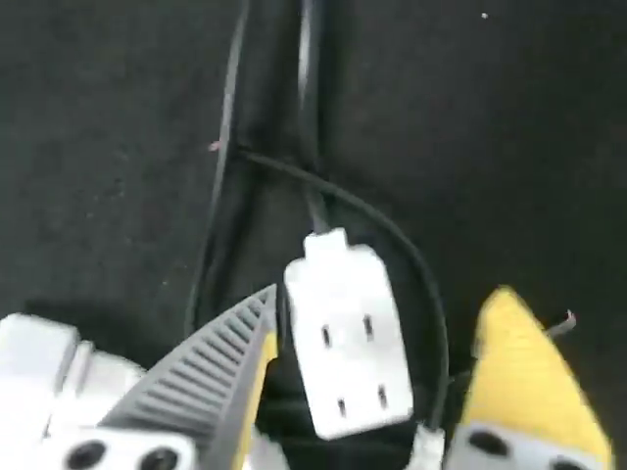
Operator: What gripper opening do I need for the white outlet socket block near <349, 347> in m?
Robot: about 0.030 m
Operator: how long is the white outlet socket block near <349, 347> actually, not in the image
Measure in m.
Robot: about 0.058 m
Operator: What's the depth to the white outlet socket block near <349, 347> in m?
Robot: about 0.123 m
